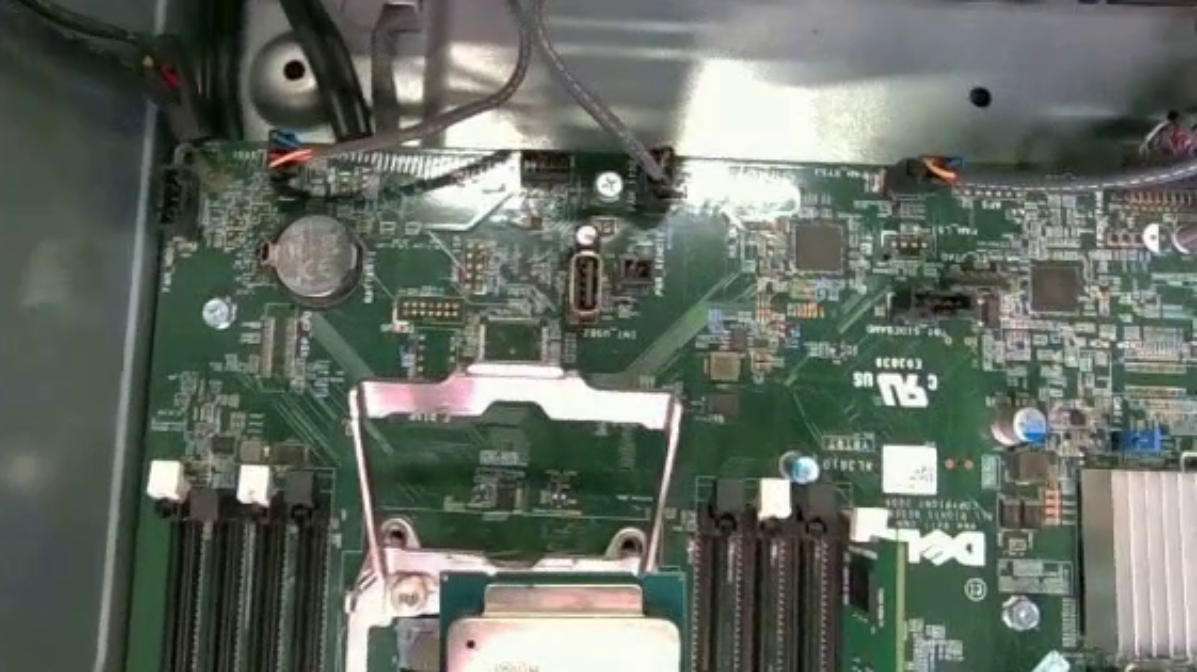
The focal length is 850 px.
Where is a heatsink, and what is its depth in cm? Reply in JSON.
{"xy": [1140, 562], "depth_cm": 18.8}
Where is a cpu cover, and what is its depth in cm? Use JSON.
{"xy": [513, 397], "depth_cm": 15.4}
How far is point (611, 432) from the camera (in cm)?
20.3
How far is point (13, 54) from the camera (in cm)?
15.2
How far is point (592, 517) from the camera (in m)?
0.20
